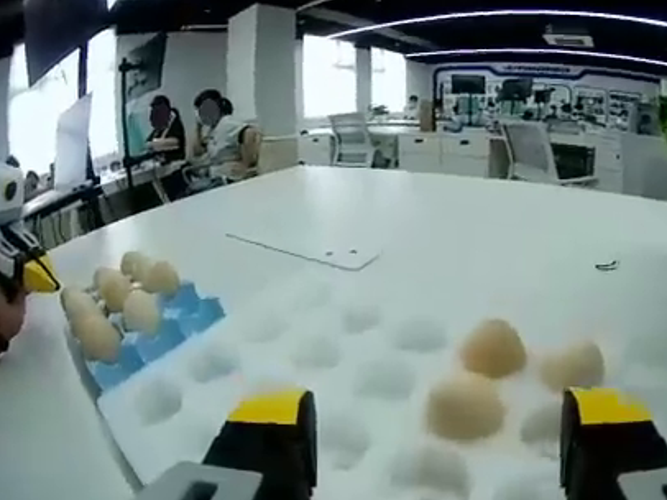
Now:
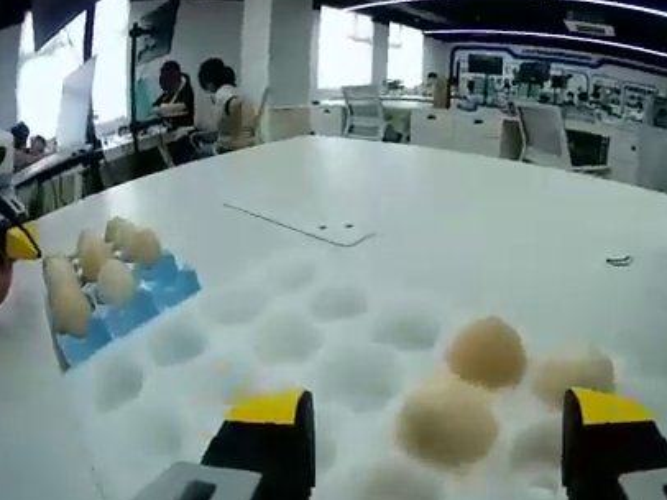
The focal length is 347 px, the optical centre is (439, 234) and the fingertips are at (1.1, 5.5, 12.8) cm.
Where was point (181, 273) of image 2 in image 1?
[203, 301]
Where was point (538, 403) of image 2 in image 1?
[540, 389]
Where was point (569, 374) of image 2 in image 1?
[566, 361]
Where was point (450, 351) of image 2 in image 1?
[461, 350]
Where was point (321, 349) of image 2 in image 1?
[344, 359]
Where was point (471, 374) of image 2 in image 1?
[481, 368]
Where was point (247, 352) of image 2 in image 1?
[278, 366]
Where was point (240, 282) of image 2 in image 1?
[259, 305]
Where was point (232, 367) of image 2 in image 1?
[266, 380]
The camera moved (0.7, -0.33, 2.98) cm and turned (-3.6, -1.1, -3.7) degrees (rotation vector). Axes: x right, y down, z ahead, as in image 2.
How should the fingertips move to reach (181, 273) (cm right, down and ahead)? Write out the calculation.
In image 1: (203, 301)
Lens distortion: too large to triangulate
Depth ≈ 23.8 cm
Right of the camera ≈ -22.2 cm
Down from the camera ≈ 3.4 cm
From the fingertips = (right, down, depth) - fingertips = (-22.2, 3.4, 23.8) - (1.1, 5.5, 12.8) = (-23.3, -2.1, 11.0) cm
Between the fingers? no
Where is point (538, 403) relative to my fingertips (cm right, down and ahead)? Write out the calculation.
In image 1: (540, 389)
Lens distortion: large, but it has little effect on this depth
With the camera's turn undone = (540, 389) rotated by (3.6, 1.1, 3.7) degrees = (535, 371)
Disparity in y = 371 - 403 = -32 px
Pixels from centre = 371 - 234 = 137 px
Depth = (focal length · move down - pixels from centre · move ahead) / disparity = (347 · (-0.33) - 137 · 2.98) / (-32) = (-114.51 - 408.26) / (-32) = -522.77 / (-32) = 16.3 cm
Right of the camera ≈ 5.2 cm
Down from the camera ≈ 8.9 cm
From the fingertips = (right, down, depth) - fingertips = (5.2, 8.9, 16.3) - (1.1, 5.5, 12.8) = (4.1, 3.4, 3.5) cm
Between the fingers? no
